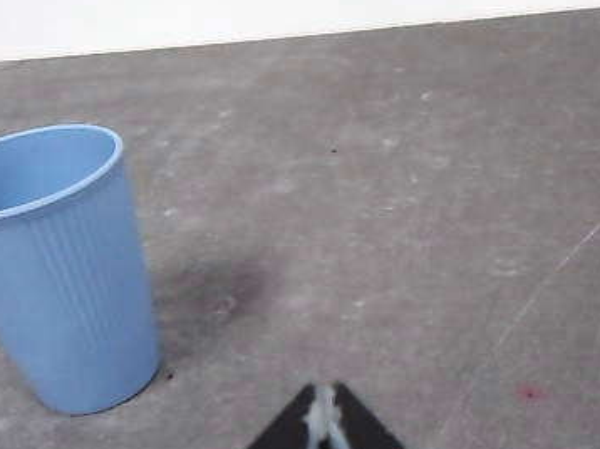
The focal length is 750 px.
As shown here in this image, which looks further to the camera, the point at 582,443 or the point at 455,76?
the point at 455,76

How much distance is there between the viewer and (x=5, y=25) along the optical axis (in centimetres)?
84.9

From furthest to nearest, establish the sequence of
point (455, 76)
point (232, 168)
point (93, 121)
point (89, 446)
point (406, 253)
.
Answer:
point (93, 121) > point (455, 76) > point (232, 168) > point (406, 253) > point (89, 446)

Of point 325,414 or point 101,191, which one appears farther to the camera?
point 101,191

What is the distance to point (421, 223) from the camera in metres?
0.421

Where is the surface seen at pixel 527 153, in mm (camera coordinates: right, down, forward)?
(143, -45, 473)

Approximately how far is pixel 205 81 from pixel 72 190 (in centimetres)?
46.8

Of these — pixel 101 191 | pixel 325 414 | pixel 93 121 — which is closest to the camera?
pixel 325 414

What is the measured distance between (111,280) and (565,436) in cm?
17.5

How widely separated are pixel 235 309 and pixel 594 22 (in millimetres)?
459

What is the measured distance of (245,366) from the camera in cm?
33.8

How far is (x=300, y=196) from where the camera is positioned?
475 millimetres

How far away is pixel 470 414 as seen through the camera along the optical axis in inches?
11.38

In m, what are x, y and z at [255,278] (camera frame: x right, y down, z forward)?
(-0.023, 0.029, 0.399)

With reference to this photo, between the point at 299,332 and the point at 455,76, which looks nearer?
the point at 299,332

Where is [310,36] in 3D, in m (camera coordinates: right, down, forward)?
(0.011, -0.190, 0.771)

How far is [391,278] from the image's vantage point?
0.378m

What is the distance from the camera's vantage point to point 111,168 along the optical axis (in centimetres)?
26.6

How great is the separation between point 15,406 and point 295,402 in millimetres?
262

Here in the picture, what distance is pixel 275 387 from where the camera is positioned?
32.2cm

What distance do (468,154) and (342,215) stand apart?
100mm

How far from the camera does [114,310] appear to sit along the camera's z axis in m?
0.283

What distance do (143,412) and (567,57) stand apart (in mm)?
447
